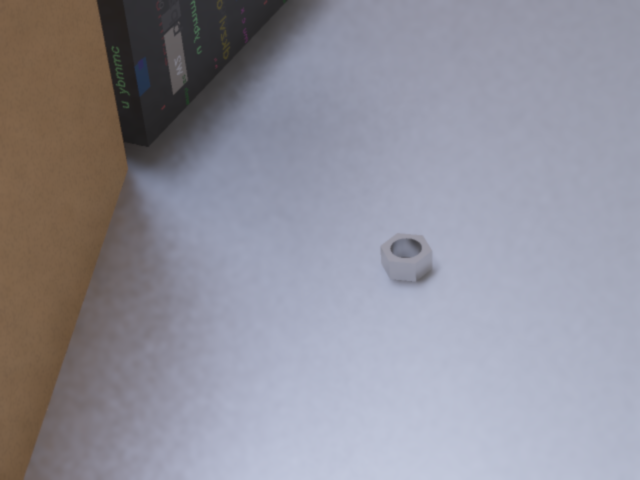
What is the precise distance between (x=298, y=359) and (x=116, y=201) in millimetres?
94

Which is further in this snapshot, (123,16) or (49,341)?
(123,16)

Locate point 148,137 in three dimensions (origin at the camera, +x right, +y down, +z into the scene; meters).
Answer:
(-0.056, -0.033, 0.439)

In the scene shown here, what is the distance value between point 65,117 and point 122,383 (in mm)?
73

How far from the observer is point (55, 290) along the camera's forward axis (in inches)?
14.05

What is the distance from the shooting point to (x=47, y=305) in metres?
0.350

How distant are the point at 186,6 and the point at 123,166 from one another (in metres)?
0.058

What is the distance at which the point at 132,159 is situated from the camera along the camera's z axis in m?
0.437

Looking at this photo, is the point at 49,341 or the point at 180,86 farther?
the point at 180,86

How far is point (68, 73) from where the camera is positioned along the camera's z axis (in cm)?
36.8

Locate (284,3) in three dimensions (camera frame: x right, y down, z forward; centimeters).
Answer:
(-1.3, -8.9, 51.0)

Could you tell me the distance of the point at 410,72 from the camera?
46.8 cm

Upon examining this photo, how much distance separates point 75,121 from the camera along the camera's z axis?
375 millimetres

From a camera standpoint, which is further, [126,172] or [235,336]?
[126,172]

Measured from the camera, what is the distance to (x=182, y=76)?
0.451 m

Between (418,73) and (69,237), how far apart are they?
0.499ft

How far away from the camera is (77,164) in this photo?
14.84 inches
